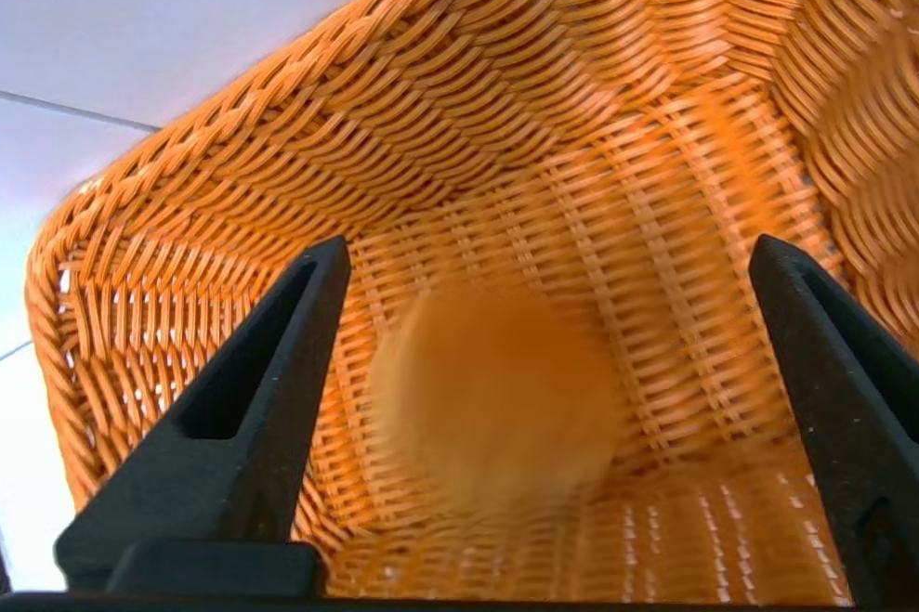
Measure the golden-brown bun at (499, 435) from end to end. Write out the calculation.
Actual size ≈ 9.0 cm
Edges: (499, 286), (499, 527)
Size in the image = 527 - 286 = 241 px
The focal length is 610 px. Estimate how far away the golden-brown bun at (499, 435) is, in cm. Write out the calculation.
Depth = focal length × actual size / size in the image = 610 × 9.0 / 241 = 22.8 cm
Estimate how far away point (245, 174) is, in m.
0.202
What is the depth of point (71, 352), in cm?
21.2
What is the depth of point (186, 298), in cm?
24.5
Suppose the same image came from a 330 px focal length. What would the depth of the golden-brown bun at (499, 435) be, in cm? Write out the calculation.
Depth = focal length × actual size / size in the image = 330 × 9.0 / 241 = 12.3 cm
